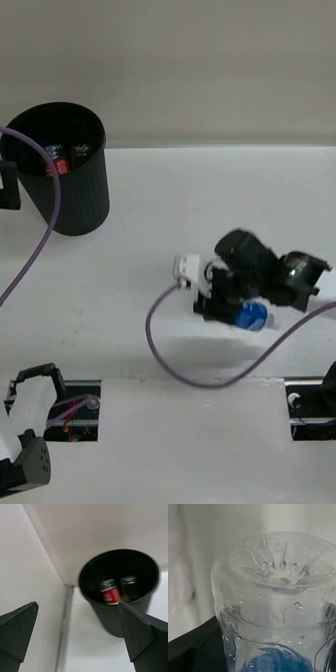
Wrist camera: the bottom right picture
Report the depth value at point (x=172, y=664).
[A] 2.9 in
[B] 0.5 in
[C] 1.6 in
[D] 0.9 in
A
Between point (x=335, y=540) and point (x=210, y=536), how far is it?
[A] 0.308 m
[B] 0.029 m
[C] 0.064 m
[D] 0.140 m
D
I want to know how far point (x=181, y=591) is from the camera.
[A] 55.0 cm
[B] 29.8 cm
B
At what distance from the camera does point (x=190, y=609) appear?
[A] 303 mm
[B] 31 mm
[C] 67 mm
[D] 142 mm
A
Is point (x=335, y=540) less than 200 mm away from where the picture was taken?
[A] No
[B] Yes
A
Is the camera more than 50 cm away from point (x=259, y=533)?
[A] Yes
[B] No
B
